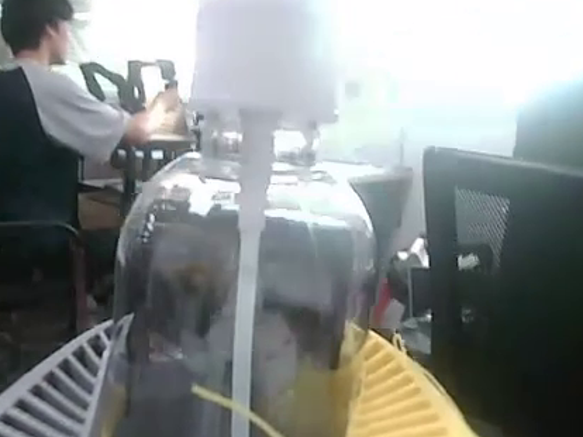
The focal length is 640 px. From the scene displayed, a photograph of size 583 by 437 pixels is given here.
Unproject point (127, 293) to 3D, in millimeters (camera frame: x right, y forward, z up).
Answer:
(-27, 104, -13)

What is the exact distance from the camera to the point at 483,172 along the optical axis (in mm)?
652

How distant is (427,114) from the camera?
2.417m

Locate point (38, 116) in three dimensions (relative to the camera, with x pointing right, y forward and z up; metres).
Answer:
(-0.731, 1.785, 0.296)

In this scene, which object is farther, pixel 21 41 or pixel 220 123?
pixel 21 41

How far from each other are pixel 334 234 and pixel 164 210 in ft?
0.090

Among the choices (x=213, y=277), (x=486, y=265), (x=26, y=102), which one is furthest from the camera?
(x=26, y=102)

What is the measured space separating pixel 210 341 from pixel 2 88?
191.8cm

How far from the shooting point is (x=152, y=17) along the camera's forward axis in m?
3.188

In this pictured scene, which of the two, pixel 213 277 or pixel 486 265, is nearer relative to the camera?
pixel 213 277

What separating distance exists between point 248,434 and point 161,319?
0.072ft

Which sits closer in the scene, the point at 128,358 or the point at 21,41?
the point at 128,358

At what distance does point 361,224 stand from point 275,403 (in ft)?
0.104

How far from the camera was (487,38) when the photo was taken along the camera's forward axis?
2.226 meters

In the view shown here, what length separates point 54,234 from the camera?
173.8 cm

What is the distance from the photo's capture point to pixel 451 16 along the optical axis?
2.321 metres

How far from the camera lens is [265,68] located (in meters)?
0.100

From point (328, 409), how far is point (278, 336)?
15mm

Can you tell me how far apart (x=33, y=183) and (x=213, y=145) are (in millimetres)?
1879

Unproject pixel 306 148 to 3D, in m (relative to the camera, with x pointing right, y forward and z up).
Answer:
(0.002, 0.104, 0.011)

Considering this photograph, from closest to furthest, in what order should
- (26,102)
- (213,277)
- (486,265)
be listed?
(213,277)
(486,265)
(26,102)

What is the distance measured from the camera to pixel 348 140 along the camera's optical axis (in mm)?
2664

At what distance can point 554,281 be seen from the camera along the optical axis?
616 millimetres
